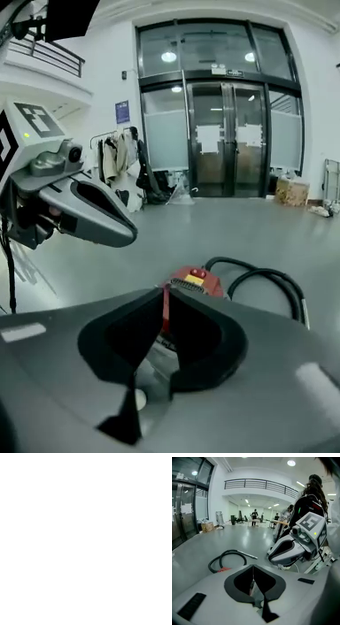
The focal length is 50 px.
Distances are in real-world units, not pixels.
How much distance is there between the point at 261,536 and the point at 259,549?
991 millimetres

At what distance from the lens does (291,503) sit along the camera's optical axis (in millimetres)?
3087

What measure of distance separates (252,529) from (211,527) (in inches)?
95.33

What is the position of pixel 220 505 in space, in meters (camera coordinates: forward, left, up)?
(2.724, 2.532, 2.594)

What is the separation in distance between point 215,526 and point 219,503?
1.706 m

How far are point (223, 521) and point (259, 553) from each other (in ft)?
12.269

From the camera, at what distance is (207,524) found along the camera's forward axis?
6.131 feet

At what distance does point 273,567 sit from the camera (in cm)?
88.2

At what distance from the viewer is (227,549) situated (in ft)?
3.815

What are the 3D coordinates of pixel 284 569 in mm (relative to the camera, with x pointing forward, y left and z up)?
(818, -542, -529)

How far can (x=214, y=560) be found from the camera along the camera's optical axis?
0.714m

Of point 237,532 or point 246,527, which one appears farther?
point 246,527

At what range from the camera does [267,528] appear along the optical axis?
3595 mm

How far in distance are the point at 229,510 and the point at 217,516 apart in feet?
7.324

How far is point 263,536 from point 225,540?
148.5cm

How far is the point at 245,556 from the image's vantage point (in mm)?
1042

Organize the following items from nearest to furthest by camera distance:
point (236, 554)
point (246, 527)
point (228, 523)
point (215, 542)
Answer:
point (236, 554)
point (215, 542)
point (246, 527)
point (228, 523)

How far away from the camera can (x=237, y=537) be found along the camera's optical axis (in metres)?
1.781

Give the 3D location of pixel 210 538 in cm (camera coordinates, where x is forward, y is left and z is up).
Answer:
(148.7, 171.6, 9.2)

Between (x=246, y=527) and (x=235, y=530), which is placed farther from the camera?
(x=246, y=527)

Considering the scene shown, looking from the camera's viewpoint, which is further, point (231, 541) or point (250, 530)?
point (250, 530)

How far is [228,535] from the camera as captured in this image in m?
1.903

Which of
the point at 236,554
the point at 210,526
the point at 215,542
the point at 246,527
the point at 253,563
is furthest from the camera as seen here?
the point at 246,527
